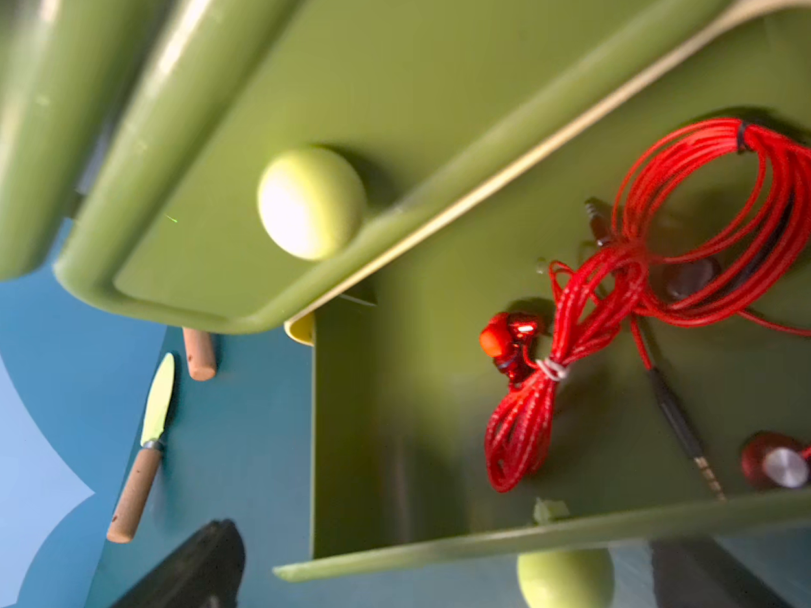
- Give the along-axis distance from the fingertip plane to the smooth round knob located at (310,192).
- Looks like 29 millimeters.
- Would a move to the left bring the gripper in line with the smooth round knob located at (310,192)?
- Yes.
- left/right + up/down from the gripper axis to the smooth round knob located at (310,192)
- You'd move 26 millimeters to the left and 67 millimeters up.
